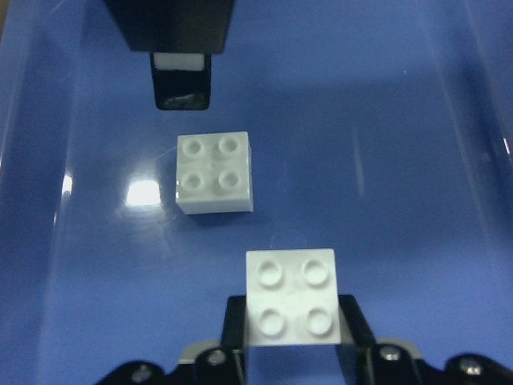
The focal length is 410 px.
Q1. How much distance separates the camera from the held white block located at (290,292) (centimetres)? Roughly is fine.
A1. about 14 cm

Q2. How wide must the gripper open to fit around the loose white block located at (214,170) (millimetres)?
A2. about 32 mm

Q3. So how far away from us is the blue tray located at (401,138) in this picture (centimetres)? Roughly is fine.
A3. about 20 cm

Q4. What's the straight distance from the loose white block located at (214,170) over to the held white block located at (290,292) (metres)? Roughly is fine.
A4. about 0.06 m

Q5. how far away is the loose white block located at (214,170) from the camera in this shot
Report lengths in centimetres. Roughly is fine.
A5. about 18 cm

